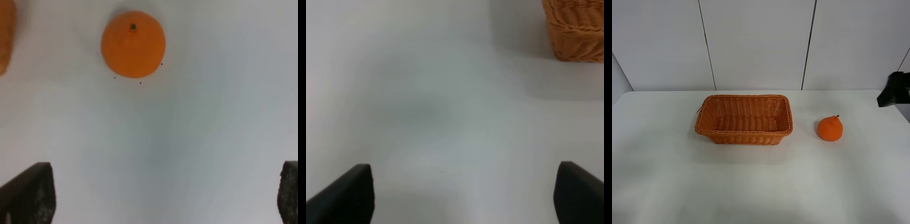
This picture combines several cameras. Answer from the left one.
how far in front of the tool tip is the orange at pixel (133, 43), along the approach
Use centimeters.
23.6 cm along the approach axis.
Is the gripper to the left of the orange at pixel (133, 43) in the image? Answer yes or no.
no
